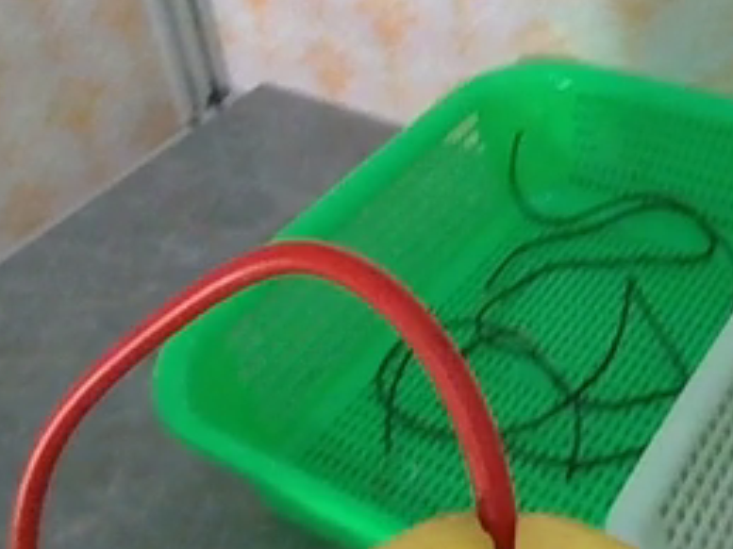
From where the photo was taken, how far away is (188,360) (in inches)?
23.01

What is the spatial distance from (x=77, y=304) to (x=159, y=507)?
7.93 inches

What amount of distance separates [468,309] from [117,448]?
0.223 metres

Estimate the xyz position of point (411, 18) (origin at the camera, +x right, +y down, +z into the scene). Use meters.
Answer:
(0.034, -0.194, 0.826)

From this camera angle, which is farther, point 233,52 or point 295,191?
point 233,52

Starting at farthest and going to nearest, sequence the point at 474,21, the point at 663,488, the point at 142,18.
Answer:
the point at 142,18, the point at 474,21, the point at 663,488

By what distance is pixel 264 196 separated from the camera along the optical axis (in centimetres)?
85.1

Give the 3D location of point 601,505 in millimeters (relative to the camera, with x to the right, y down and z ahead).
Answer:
(122, 119, 575)

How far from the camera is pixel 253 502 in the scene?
2.066 ft

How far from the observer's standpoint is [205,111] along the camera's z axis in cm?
102.4

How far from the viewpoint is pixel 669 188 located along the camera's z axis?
28.52 inches

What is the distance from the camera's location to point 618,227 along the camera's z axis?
2.425 ft

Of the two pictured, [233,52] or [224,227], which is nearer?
[224,227]

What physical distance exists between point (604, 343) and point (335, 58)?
1.215 ft

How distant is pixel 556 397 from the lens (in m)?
0.638

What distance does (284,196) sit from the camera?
846 millimetres

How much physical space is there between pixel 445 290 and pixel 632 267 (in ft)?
0.402
